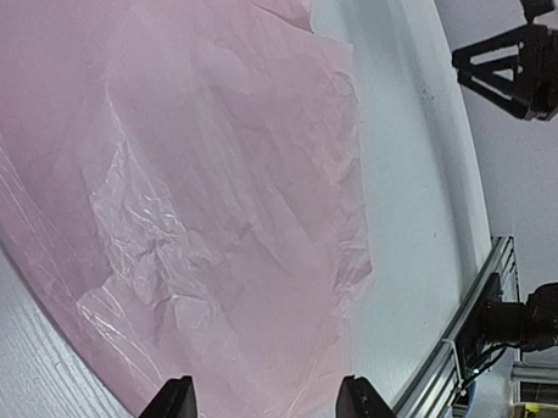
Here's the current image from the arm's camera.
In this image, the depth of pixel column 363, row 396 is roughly 8.2 cm.
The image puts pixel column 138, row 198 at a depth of 16.4 cm.
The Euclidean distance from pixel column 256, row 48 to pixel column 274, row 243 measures 11.0 cm.
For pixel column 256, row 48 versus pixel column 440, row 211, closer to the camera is pixel column 256, row 48.
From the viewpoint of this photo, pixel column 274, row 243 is 23.4 cm away.
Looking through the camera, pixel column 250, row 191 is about 21.7 cm away.
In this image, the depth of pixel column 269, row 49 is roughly 23.2 cm.
